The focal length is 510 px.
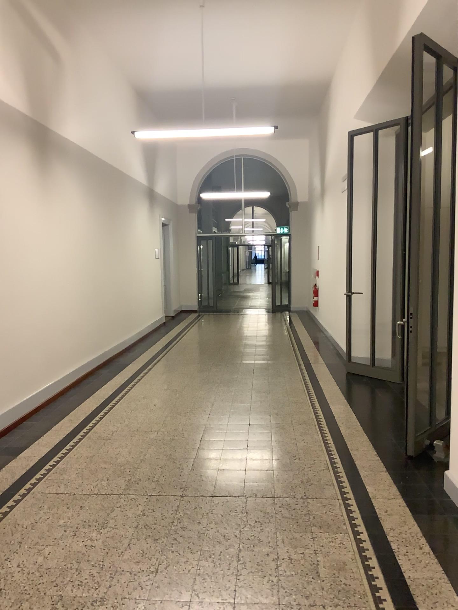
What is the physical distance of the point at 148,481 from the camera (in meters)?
3.45

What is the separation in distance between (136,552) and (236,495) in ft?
2.66

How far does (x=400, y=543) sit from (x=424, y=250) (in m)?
2.04

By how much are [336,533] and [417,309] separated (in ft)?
5.80

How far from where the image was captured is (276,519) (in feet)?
9.67

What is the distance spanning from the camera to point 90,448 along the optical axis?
159 inches

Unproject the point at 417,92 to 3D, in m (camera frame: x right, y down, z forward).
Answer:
(1.50, -1.63, 4.01)

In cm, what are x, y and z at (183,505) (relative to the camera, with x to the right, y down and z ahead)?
(-27, 128, 312)

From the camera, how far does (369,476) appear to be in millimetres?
3488

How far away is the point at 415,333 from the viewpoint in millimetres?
3805

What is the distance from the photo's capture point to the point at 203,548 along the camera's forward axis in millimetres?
2670

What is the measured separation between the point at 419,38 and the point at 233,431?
3.54m

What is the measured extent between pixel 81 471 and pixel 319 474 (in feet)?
5.54

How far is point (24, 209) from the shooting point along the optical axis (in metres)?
4.89

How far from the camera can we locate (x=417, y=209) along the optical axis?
12.4ft

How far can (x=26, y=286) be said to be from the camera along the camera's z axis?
495 cm

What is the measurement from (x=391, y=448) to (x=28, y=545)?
268cm

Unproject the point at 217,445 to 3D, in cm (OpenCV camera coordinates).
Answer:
(-9, 119, 409)
